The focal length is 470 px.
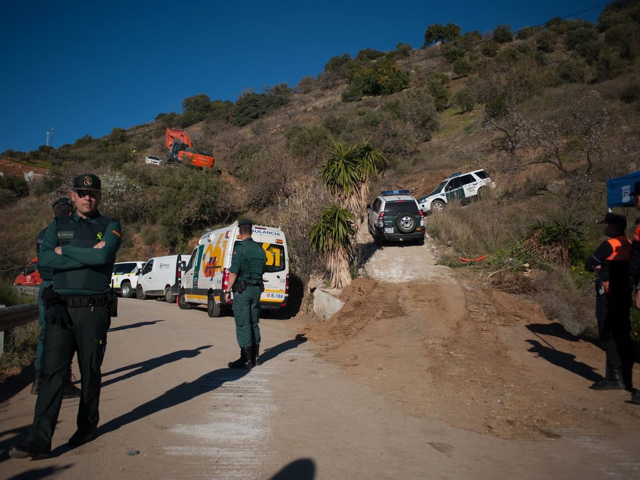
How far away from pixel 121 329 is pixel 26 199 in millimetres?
38881

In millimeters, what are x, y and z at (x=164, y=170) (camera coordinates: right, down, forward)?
(-12645, -5595, 37575)

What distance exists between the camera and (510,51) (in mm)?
47023

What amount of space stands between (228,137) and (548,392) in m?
46.9

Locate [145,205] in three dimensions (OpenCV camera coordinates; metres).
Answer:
(-13.42, -2.65, 35.68)

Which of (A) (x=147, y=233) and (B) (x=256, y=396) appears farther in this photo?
(A) (x=147, y=233)

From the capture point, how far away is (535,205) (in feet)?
65.8

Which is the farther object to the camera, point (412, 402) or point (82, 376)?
point (412, 402)

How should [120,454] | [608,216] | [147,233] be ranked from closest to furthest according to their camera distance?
[120,454] → [608,216] → [147,233]

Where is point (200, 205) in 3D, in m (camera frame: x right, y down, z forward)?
(-8.03, -2.32, 31.29)

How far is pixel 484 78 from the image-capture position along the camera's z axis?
41.3m

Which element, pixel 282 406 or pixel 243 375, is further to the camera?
pixel 243 375

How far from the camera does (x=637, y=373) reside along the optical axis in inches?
257

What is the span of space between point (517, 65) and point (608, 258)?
128 feet

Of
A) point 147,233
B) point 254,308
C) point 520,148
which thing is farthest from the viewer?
point 147,233

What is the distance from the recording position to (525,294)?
12.4m

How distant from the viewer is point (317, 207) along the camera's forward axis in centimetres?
1669

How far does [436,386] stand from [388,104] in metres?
39.3

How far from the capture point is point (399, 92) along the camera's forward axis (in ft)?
180

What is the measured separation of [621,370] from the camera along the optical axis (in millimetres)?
5636

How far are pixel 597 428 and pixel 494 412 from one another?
0.95 m

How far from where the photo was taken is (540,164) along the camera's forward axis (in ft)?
82.4

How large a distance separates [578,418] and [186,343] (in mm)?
7044
